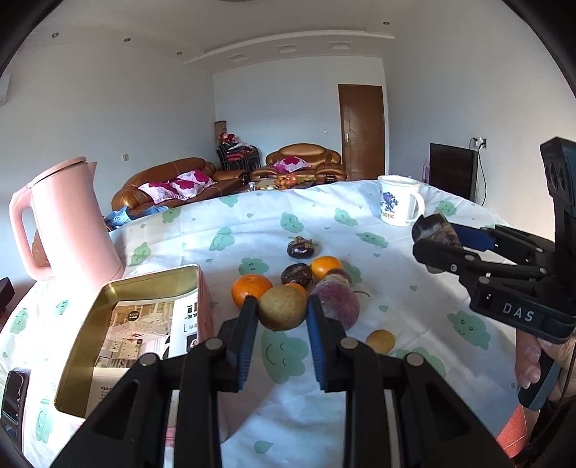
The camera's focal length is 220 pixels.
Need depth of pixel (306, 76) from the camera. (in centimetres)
The camera sees pixel (306, 76) at a depth of 336.5 cm.
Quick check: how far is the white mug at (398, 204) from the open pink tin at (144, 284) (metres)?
Between the white mug at (398, 204) and the open pink tin at (144, 284), the distance is 0.473 m.
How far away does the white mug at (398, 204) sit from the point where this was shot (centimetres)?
The z-distance from the camera to the white mug at (398, 204) is 40.6 cm.
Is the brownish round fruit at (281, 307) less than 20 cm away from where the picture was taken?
Yes.
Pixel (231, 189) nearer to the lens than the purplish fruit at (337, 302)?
No.
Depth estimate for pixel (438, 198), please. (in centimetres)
The estimated depth of pixel (438, 198) from the camera is 45.3 cm.
